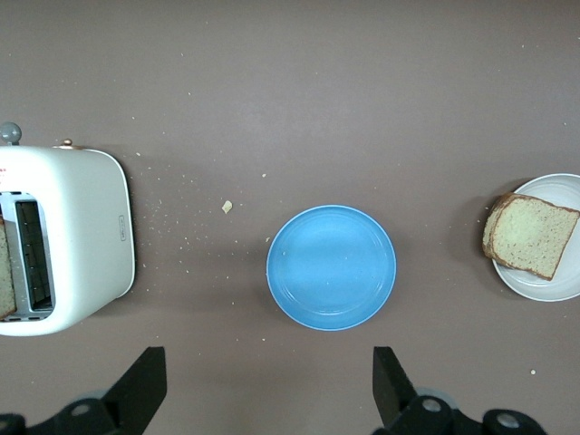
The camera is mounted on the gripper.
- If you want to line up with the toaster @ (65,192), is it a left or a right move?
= left
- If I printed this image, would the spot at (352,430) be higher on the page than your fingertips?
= no
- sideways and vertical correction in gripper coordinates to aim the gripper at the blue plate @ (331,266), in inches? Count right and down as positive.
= +2.8, +1.7
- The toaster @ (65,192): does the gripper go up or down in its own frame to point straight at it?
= up
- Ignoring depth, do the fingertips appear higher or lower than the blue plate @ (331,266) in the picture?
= lower
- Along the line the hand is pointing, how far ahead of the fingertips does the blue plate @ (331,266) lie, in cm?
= 39.0
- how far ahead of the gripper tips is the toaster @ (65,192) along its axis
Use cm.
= 23.9
